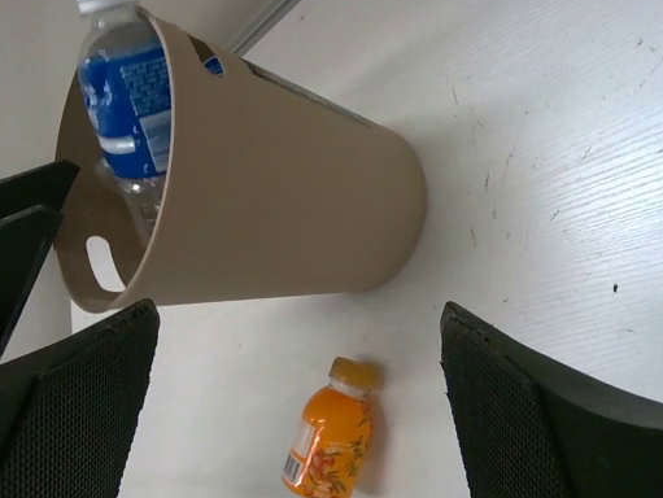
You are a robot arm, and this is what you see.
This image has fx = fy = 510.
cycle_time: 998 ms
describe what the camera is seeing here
A tan bin lies on its side on a pale, scuffed surface with a blue-labelled clear bottle at its mouth, a small orange bottle lies nearby, and black gripper fingers show at the edges.

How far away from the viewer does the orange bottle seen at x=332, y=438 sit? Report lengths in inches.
16.5 inches

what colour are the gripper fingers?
Black.

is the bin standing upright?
No, it's tipped on its side.

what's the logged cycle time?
998 ms

